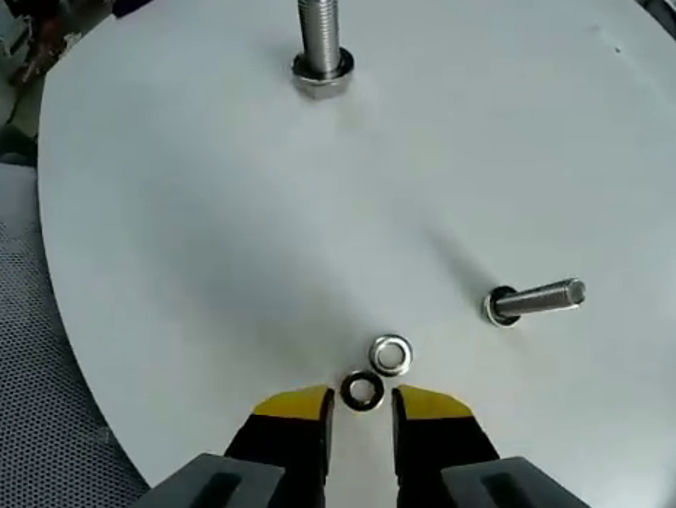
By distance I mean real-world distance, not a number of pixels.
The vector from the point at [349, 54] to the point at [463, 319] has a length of 15.3 centimetres.
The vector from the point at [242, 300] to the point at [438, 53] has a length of 19.7 centimetres.
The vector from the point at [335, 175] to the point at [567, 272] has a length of 13.6 centimetres.
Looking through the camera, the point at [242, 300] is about 13.6 centimetres away.
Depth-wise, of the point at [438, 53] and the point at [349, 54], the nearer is the point at [349, 54].
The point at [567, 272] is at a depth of 13.3 centimetres.
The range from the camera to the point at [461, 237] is 14.0 centimetres.
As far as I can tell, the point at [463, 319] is 13.1 centimetres from the camera.
